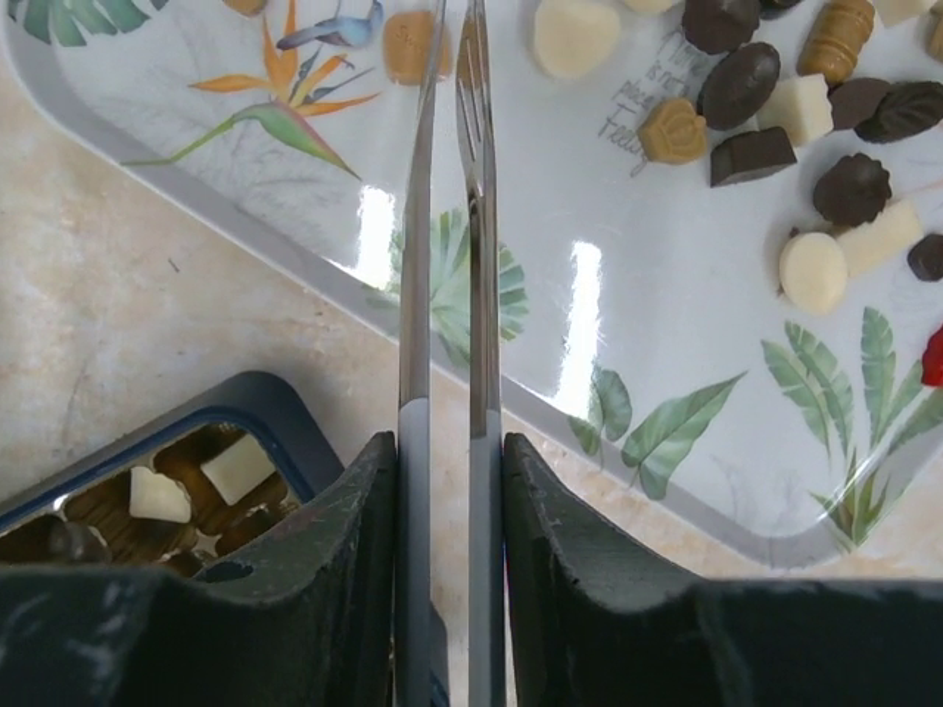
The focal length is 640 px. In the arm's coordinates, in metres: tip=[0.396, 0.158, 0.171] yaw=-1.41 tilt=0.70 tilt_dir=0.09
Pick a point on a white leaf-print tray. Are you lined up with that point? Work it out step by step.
White leaf-print tray: pixel (750, 405)
Going straight down, the gripper lands at: (441, 348)
Offset right in the picture ≈ 0.150 m
Offset up in the picture ≈ -0.029 m
Picture right, in the arm's axes = (cos(yaw), sin(yaw)) = (cos(-1.41), sin(-1.41)) = (0.160, -0.987)
Picture up, in the arm's axes = (-sin(yaw), cos(yaw)) = (0.987, 0.160)
Move = offset right × picture right + offset up × picture up = 0.150 × (0.160, -0.987) + (-0.029) × (0.987, 0.160) = (-0.005, -0.153) m
New position = tip + move = (0.396, 0.158) + (-0.005, -0.153) = (0.391, 0.005) m
Length of the move = √((-0.005)² + (-0.153)²) = 0.153 m
Lined up (within 0.02 m)? 0.153 ≥ 0.02, so no
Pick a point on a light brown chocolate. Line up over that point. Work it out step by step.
Light brown chocolate: pixel (833, 37)
Going straight down, the gripper lands at: (441, 348)
Offset right in the picture ≈ 0.158 m
Offset up in the picture ≈ 0.131 m
Picture right, in the arm's axes = (cos(yaw), sin(yaw)) = (cos(-1.41), sin(-1.41)) = (0.160, -0.987)
Picture up, in the arm's axes = (-sin(yaw), cos(yaw)) = (0.987, 0.160)
Move = offset right × picture right + offset up × picture up = 0.158 × (0.160, -0.987) + 0.131 × (0.987, 0.160) = (0.155, -0.135) m
New position = tip + move = (0.396, 0.158) + (0.155, -0.135) = (0.551, 0.023) m
Length of the move = √(0.155² + (-0.135)²) = 0.206 m
Lined up to begin with (within 0.02 m)? 0.206 ≥ 0.02, so no
